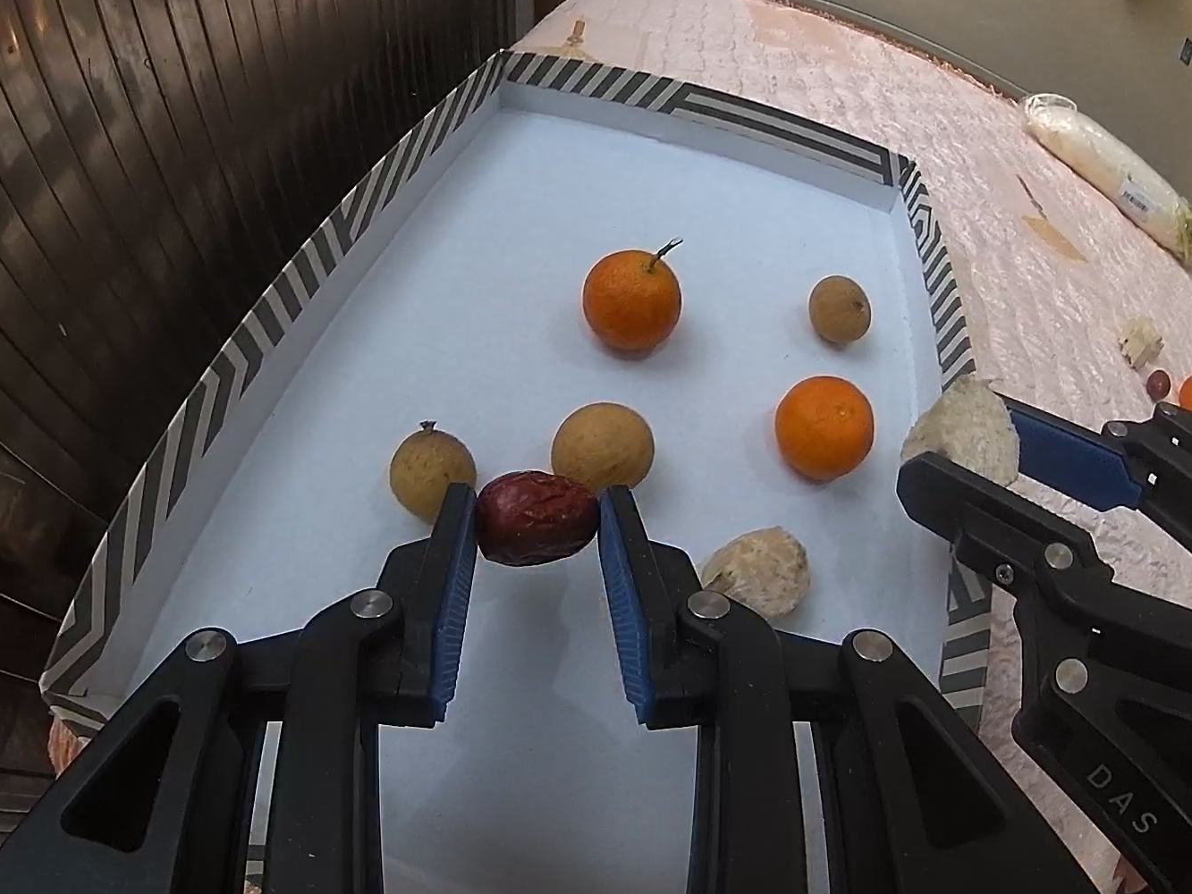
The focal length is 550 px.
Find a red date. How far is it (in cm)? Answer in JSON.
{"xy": [534, 516], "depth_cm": 11.0}
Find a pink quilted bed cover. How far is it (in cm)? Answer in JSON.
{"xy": [708, 36], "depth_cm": 37.9}
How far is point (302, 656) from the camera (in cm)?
6.5
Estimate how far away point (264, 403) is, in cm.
16.2
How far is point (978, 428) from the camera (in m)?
0.101
